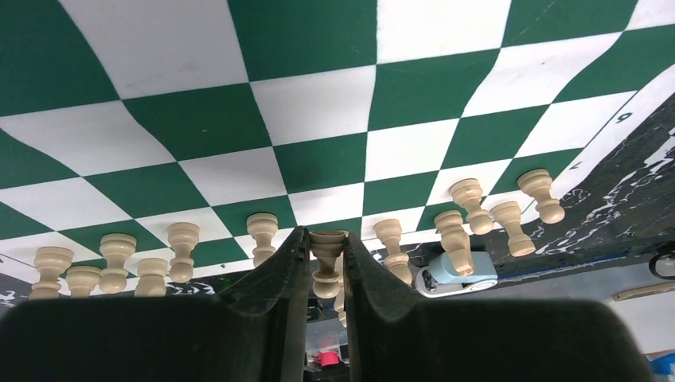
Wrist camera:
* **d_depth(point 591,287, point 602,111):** 0.44 m
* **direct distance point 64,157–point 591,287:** 0.74 m
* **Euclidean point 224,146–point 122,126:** 0.03 m
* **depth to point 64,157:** 0.12 m
